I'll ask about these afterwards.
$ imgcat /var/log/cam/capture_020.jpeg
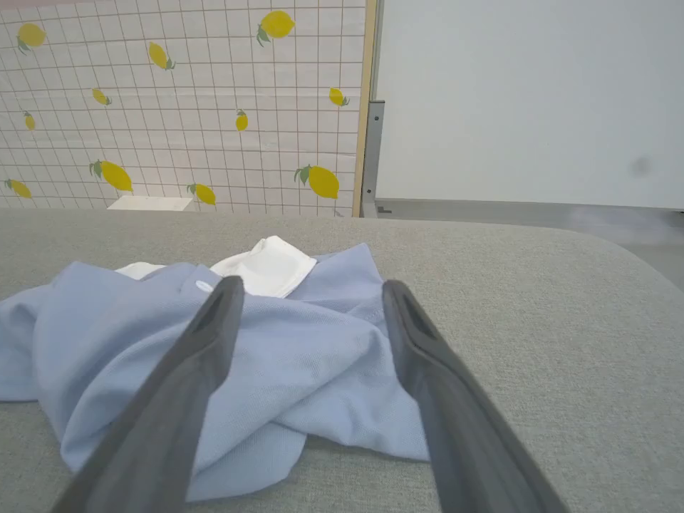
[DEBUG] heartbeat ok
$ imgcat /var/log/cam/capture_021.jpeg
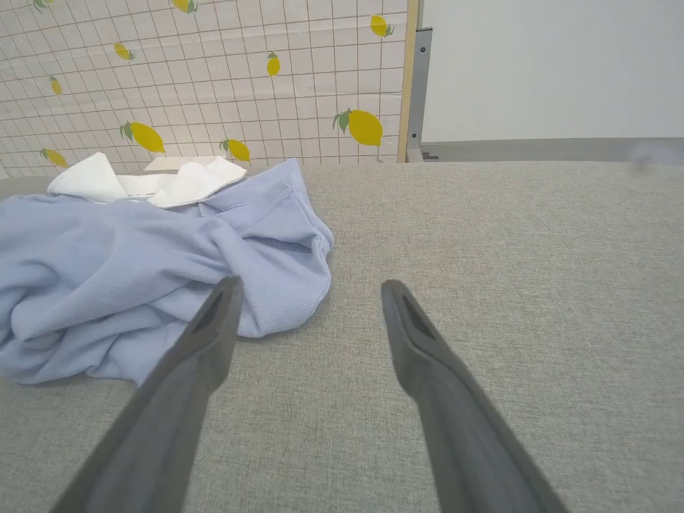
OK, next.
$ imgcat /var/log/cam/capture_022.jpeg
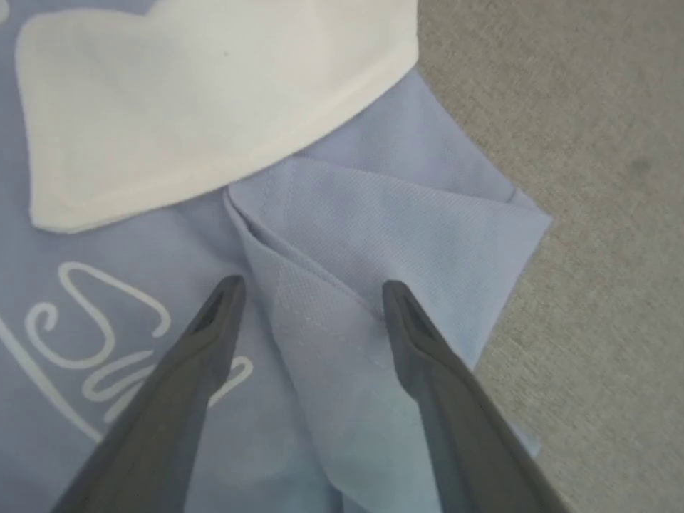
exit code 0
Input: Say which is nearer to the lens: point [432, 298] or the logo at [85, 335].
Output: the logo at [85, 335]
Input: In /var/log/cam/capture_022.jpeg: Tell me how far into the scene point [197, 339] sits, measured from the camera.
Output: about 7.5 centimetres
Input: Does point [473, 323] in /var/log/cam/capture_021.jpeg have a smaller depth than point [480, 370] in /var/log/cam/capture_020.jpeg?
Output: yep
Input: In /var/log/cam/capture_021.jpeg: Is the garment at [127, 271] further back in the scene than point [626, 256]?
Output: nope
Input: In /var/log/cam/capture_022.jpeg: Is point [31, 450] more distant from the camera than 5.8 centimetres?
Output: yep
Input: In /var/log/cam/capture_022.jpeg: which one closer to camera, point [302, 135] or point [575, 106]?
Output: point [302, 135]
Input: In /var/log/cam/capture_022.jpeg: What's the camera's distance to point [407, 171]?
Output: about 12.0 centimetres
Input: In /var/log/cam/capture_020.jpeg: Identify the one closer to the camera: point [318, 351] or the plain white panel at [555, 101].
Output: point [318, 351]
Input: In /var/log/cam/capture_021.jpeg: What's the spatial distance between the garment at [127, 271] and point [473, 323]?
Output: about 21.1 centimetres
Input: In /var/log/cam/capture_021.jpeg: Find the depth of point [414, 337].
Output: about 8.5 centimetres
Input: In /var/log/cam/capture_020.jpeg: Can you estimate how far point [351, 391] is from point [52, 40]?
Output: about 103.9 centimetres
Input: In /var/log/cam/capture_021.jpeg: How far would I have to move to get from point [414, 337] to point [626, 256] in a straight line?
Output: about 26.6 centimetres
